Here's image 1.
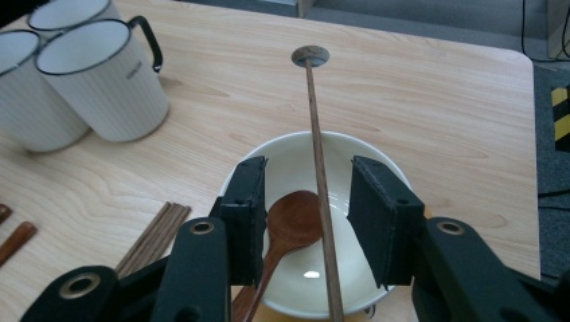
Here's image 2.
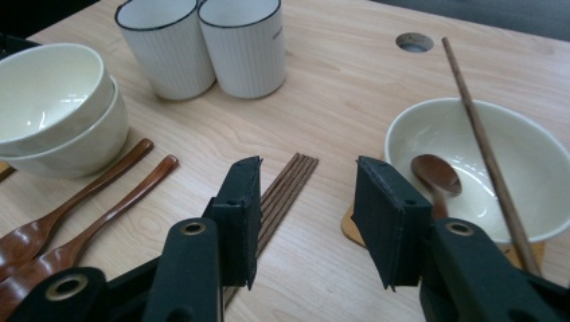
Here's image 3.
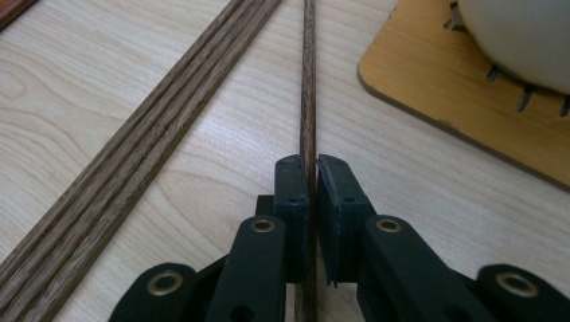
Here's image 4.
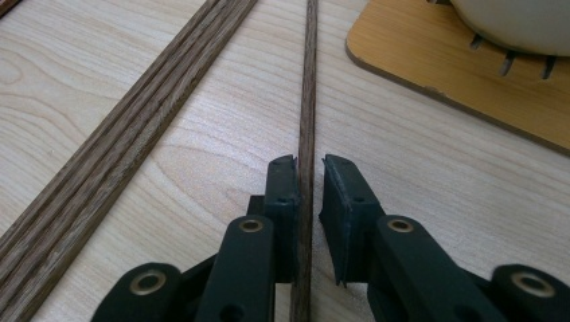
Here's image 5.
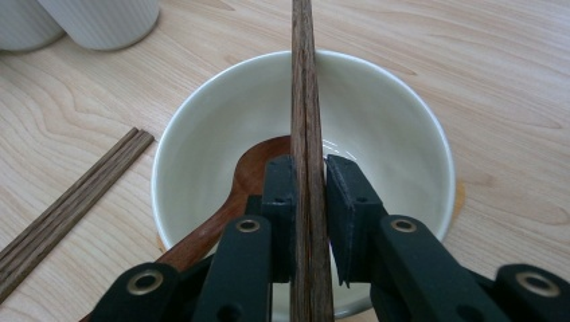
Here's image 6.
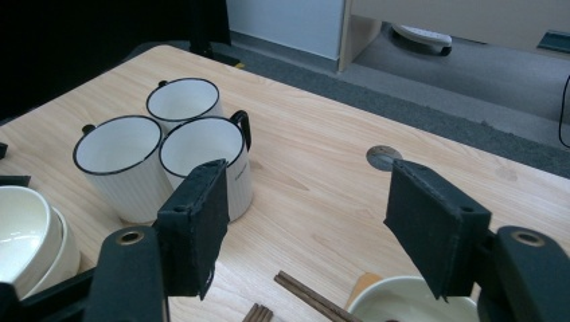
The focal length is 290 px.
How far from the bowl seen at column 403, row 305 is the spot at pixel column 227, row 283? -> Around 16.5 cm.
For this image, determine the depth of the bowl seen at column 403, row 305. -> Around 23.9 cm.
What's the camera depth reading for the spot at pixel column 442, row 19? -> Around 122.9 cm.
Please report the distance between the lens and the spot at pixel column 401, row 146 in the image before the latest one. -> Around 14.0 cm.
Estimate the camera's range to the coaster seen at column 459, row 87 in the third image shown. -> Around 12.5 cm.
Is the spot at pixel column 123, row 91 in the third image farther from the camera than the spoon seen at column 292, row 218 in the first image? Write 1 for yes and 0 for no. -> 0
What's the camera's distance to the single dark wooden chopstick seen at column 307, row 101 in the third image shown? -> Around 12.9 cm.
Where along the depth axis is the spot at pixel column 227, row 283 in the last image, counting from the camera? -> Around 29.4 cm.
